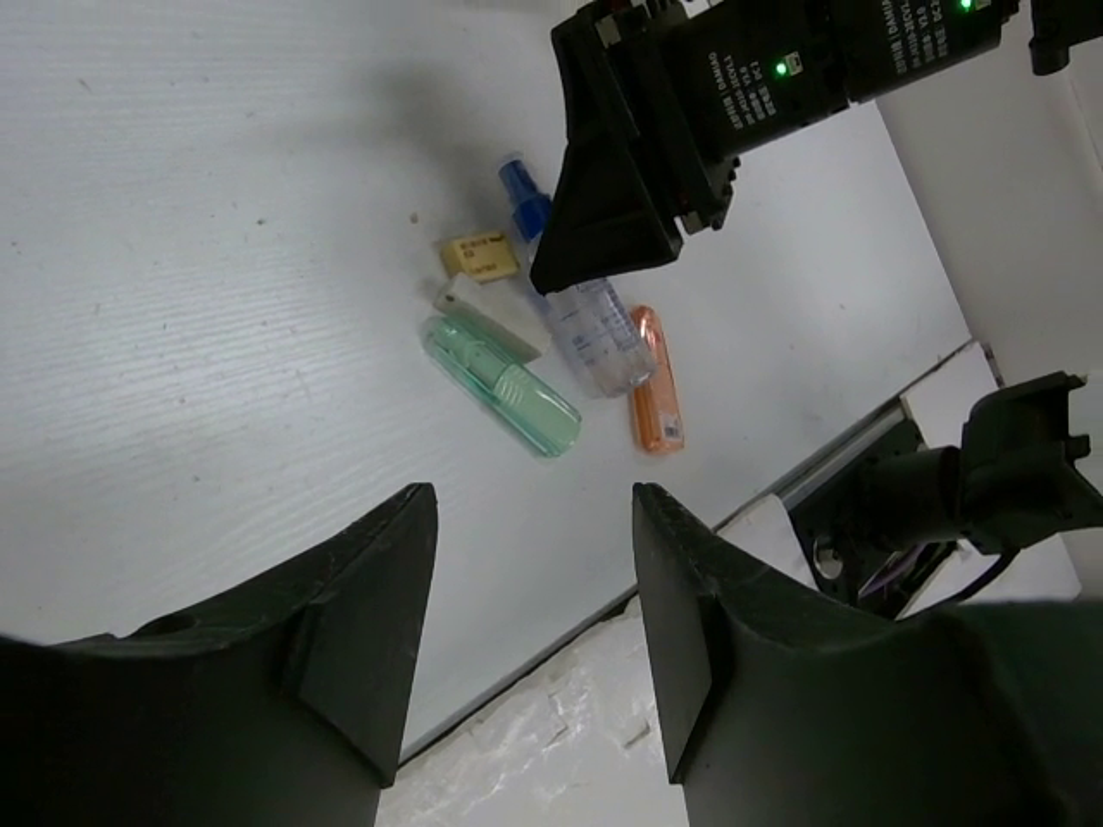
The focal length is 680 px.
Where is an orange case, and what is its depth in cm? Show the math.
Location: (660, 435)
Endpoints: (644, 306), (662, 453)
Size in pixels = √((662 − 644)² + (453 − 306)²) = 148 px
True size ≈ 8.4 cm
Distance = focal length × true size / size in pixels = 680 × 8.4 / 148 = 38.6 cm
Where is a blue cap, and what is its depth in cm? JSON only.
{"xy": [529, 202], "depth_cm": 34.0}
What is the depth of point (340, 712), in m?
0.086
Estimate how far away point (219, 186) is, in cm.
26.6
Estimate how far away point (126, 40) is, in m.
0.258
